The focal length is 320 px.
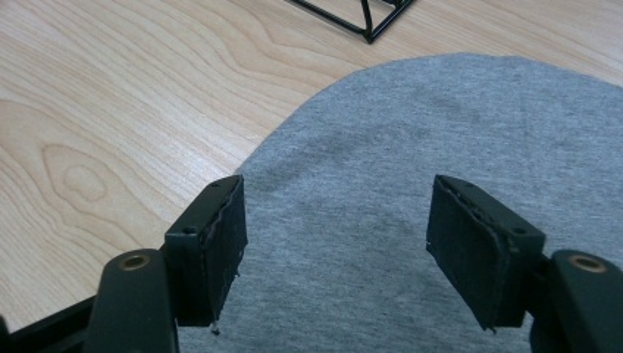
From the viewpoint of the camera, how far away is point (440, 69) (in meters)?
0.160

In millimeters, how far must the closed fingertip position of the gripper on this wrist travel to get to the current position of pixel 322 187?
23

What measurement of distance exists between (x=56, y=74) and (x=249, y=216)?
14.2 centimetres

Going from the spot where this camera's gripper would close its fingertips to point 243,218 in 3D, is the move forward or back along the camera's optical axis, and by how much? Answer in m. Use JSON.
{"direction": "back", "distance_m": 0.018}

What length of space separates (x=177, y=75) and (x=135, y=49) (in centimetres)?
3.5

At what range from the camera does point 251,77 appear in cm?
17.0

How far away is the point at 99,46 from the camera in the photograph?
183mm

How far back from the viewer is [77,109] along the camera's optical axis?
0.162 m

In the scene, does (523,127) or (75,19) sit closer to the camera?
(523,127)

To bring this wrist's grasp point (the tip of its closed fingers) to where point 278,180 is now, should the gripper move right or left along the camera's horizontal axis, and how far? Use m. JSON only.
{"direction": "left", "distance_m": 0.023}

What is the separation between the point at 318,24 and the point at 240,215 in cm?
14.2

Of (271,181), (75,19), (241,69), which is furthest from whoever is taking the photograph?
(75,19)

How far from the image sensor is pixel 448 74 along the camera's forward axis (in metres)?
0.159

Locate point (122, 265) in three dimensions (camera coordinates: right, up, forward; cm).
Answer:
(-3.8, -1.8, 6.3)

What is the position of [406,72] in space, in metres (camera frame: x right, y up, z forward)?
(0.048, 0.052, 0.160)

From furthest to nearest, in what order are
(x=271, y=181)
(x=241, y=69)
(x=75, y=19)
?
(x=75, y=19) > (x=241, y=69) > (x=271, y=181)

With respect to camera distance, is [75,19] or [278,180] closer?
[278,180]

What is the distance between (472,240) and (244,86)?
132 mm

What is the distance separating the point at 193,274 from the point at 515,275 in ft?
0.218

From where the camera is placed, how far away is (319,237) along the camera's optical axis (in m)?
0.126

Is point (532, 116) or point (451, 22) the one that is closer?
point (532, 116)

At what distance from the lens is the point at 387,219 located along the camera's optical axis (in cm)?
12.8

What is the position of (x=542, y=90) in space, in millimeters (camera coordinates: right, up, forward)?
(112, 41, 153)

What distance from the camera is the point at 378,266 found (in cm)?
12.1

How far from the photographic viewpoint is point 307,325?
0.371ft

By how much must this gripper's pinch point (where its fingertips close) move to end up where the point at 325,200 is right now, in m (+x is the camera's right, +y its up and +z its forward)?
(-0.003, -0.004, 0.021)

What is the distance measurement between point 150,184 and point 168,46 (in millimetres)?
88
